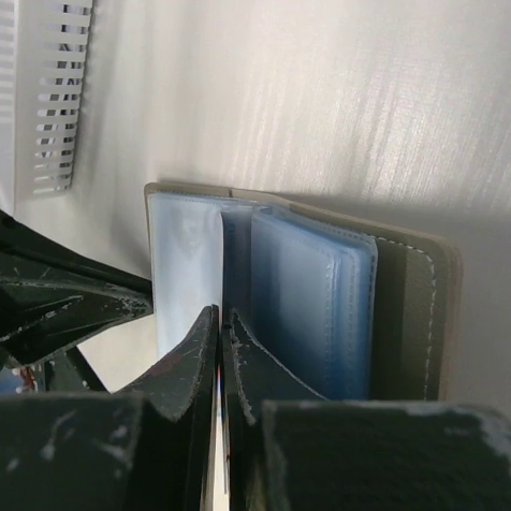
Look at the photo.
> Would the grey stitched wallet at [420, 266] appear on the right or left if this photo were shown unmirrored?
Right
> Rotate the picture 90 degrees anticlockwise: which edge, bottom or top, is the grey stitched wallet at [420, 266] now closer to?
Top
